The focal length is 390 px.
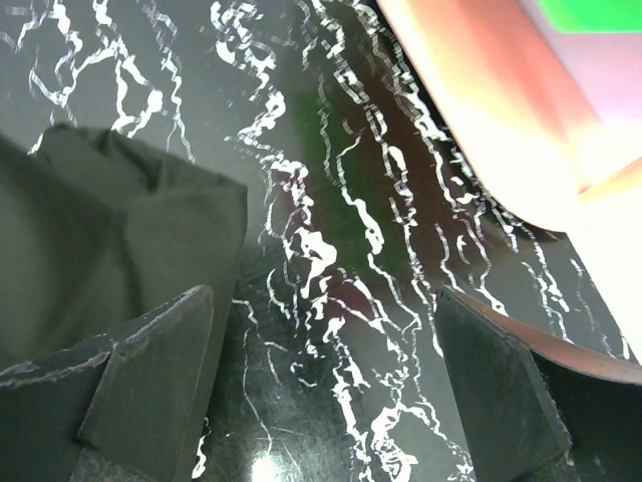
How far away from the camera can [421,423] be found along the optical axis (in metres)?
0.292

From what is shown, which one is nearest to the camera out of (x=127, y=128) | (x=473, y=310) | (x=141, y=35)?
(x=473, y=310)

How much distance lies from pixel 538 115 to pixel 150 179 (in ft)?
1.255

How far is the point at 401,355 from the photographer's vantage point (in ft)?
1.010

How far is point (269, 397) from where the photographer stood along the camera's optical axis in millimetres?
274

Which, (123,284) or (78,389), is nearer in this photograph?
(78,389)

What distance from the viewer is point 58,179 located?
290 millimetres

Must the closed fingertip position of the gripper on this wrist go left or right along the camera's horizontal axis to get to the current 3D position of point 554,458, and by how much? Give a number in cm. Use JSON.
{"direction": "right", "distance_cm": 4.5}

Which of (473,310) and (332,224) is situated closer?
(473,310)

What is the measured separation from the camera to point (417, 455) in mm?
283

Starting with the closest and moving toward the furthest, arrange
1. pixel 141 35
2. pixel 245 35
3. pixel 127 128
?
1. pixel 127 128
2. pixel 141 35
3. pixel 245 35

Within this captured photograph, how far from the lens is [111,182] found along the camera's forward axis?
300mm

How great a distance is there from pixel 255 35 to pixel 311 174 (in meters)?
0.167

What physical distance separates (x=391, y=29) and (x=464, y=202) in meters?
0.225

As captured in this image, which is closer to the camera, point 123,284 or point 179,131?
point 123,284

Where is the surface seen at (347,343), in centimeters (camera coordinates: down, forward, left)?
(7.5, 30.2, -1.7)

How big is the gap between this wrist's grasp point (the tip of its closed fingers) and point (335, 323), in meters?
0.161

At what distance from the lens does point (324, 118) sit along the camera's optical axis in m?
0.377

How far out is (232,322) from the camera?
0.288 metres

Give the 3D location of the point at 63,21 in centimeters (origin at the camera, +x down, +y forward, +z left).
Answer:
(-20.0, 34.8, 23.4)

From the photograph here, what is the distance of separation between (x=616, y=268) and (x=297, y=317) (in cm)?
33.3

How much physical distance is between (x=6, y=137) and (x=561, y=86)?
536 millimetres

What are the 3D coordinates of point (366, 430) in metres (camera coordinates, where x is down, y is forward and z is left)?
(0.133, 0.281, -0.030)

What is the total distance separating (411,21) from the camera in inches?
16.48

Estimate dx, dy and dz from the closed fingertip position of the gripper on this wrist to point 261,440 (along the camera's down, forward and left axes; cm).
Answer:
(11.2, 11.4, 4.1)

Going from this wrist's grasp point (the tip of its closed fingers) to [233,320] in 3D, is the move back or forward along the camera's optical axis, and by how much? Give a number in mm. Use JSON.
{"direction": "forward", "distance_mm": 139}

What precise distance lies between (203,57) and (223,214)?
16.8cm
